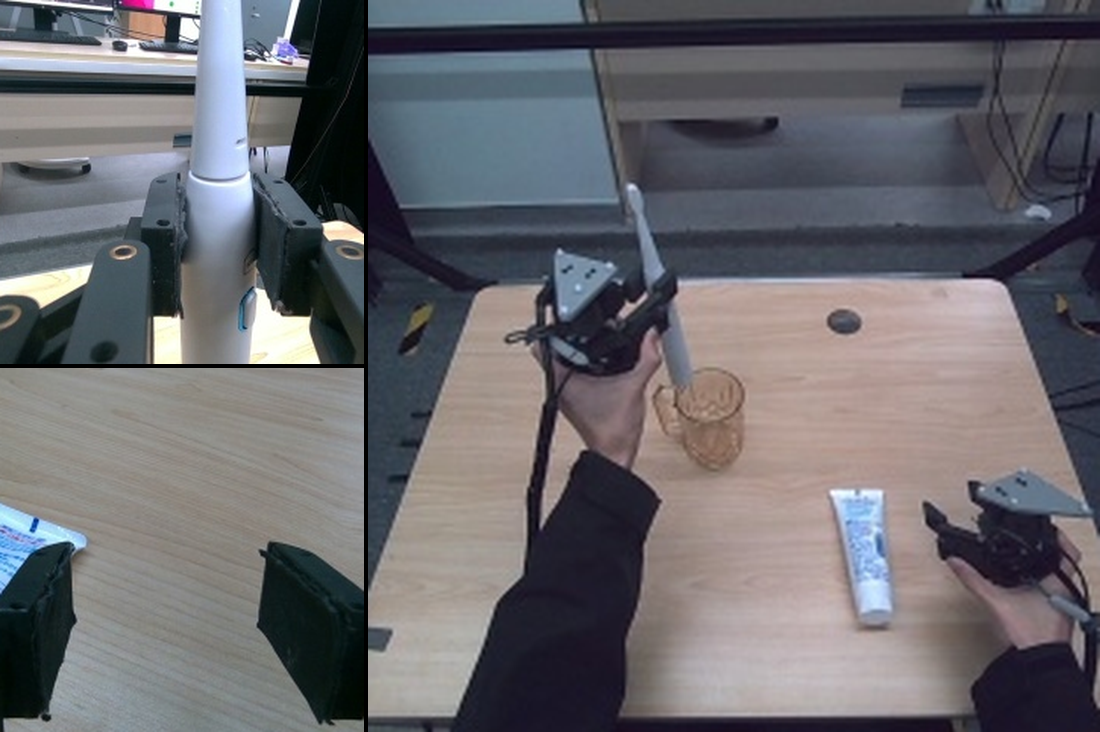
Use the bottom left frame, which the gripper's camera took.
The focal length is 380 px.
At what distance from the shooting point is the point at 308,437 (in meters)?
0.273

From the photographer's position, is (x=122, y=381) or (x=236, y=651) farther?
(x=122, y=381)

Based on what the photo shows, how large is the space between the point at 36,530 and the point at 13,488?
0.044 m

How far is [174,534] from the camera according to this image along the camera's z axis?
0.670 ft

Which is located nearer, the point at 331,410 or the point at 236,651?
the point at 236,651

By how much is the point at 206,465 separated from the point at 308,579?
166 millimetres

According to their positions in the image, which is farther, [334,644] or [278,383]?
[278,383]

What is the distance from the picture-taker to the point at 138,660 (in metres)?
0.159

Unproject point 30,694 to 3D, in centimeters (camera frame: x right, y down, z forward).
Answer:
(-2.9, 2.8, 7.1)

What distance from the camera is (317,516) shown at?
0.738ft

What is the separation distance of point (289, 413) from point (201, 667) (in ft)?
0.690

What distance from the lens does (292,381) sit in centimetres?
32.2

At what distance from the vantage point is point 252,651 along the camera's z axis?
0.168 m

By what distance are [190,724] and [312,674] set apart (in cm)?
7.8

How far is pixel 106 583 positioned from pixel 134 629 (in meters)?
0.027

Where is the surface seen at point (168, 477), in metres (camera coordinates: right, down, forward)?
(-0.009, -0.044, 0.231)

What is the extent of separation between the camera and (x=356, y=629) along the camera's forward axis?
0.240ft

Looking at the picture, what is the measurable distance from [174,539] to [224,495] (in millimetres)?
46

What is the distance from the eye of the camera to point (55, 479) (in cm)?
21.9

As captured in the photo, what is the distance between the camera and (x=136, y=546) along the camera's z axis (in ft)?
0.643

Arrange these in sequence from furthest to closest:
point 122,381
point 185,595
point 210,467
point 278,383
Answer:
1. point 278,383
2. point 122,381
3. point 210,467
4. point 185,595

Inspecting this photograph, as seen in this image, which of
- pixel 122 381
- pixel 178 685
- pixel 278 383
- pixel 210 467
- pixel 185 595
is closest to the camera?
pixel 178 685

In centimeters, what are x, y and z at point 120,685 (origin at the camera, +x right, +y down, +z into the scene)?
(-2.5, 5.4, 15.1)
